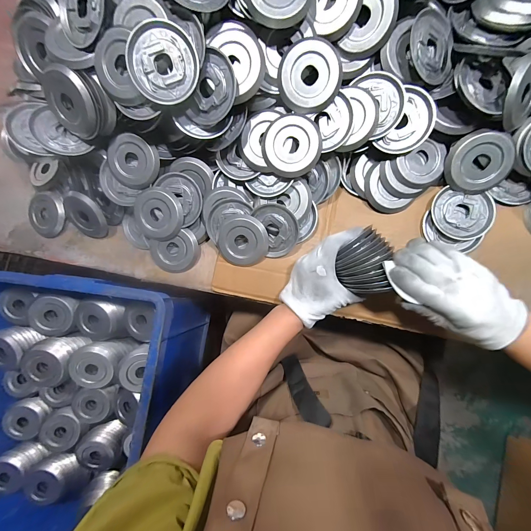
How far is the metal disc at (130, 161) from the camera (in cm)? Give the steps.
Edges: (133, 134), (133, 189)
True size: about 8.8 cm
Size in pixels = 189 - 134 = 55 px
Focal length: about 250 px
Distance = focal length * true size / size in pixels = 250 * 8.8 / 55 = 40.0 cm
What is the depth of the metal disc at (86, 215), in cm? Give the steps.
Edges: (66, 193), (106, 236)
True size: about 10.3 cm
Size in pixels = sqrt((106 - 66)^2 + (236 - 193)^2) = 59 px
Distance = focal length * true size / size in pixels = 250 * 10.3 / 59 = 43.6 cm
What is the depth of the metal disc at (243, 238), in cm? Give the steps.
Edges: (217, 241), (269, 241)
True size: about 8.4 cm
Size in pixels = 269 - 217 = 52 px
Distance = focal length * true size / size in pixels = 250 * 8.4 / 52 = 40.4 cm
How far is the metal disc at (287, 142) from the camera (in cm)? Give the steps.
Edges: (291, 114), (291, 178)
True size: about 9.2 cm
Size in pixels = 178 - 114 = 64 px
Distance = focal length * true size / size in pixels = 250 * 9.2 / 64 = 35.9 cm
